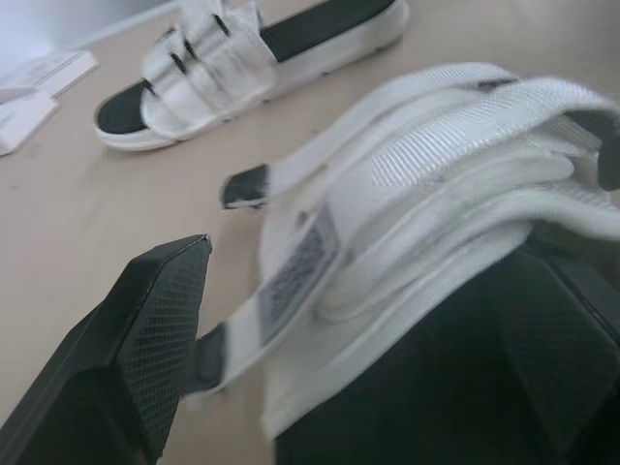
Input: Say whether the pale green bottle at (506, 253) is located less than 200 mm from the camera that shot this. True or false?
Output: I can't tell, because I don't see any pale green bottle.
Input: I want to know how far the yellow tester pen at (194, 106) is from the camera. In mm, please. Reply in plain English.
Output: I don't see any yellow tester pen in this image.
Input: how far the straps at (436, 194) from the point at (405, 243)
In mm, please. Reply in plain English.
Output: roughly 12 mm
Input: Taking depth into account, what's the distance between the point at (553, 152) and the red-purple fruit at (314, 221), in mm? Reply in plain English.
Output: This image doesn't seem to have a red-purple fruit in it.
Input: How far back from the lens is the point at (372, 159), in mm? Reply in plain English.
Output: Roughly 88 mm.
